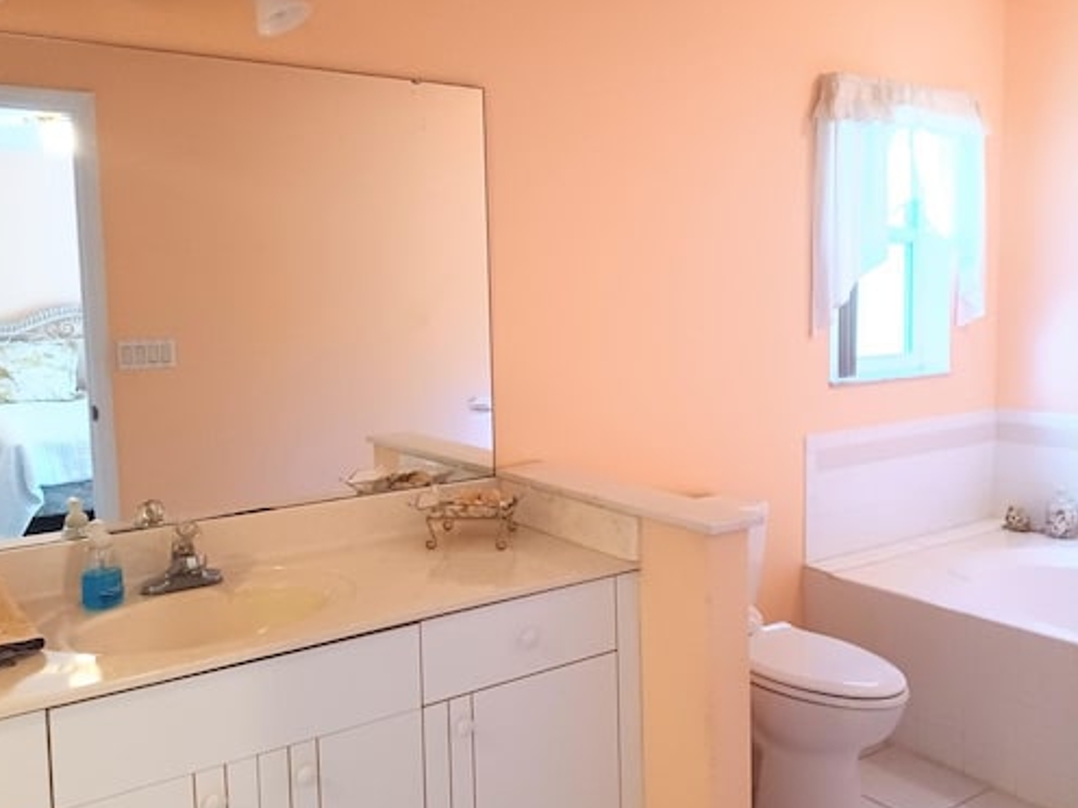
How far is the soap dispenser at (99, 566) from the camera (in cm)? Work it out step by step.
Opposite edges: (100, 520), (99, 612)
Actual size ~ 16.9 cm
Size in pixels = sqrt((100 - 99)**2 + (612 - 520)**2) = 92 px
Focal length ~ 950 px
Distance = focal length * actual size / size in pixels = 950 * 16.9 / 92 = 174.5 cm
